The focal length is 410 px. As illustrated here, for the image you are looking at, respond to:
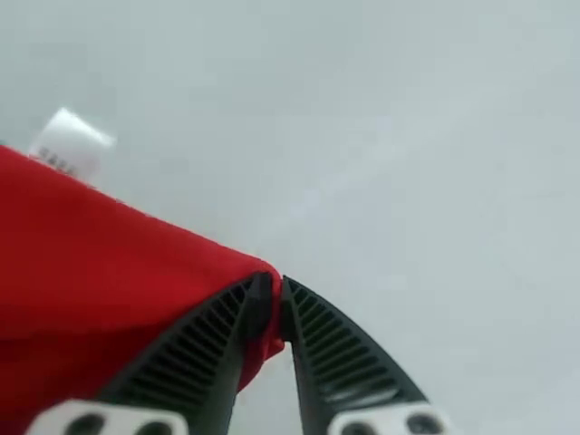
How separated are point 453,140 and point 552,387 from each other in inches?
14.49

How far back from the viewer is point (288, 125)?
644mm

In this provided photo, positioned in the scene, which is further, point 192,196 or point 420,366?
point 192,196

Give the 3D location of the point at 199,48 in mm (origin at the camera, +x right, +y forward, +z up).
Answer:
(-132, 550, 227)

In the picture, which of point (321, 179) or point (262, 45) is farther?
point (321, 179)

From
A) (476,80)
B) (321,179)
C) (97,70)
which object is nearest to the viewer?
(97,70)

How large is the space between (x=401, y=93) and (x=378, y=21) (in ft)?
0.351

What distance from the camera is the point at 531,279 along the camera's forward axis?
570 mm

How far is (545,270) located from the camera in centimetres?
56.7

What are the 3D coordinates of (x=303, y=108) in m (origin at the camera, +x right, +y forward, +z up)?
(0.007, 0.631, 0.170)

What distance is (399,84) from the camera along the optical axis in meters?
0.612

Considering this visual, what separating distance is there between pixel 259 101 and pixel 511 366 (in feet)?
1.705

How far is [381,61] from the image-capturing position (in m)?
0.596

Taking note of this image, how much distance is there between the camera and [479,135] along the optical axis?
604mm

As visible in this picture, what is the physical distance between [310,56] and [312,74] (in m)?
0.025

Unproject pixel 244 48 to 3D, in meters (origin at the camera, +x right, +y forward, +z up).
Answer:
(-0.074, 0.563, 0.233)

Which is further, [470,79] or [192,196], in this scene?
[192,196]

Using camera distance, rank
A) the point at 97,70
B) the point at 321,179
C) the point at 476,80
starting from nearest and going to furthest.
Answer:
1. the point at 97,70
2. the point at 476,80
3. the point at 321,179

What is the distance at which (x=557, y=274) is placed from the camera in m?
0.562

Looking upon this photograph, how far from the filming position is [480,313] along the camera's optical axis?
1.913 feet

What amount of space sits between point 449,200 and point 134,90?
478 millimetres

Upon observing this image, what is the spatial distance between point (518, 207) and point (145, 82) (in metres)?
0.549

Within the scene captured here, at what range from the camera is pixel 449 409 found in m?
0.576
